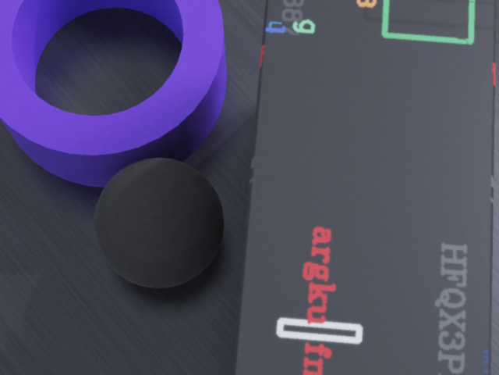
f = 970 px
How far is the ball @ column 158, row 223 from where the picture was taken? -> approximately 39.8 cm
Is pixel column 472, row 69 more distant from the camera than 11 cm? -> yes
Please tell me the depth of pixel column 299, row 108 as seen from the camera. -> approximately 25.7 cm
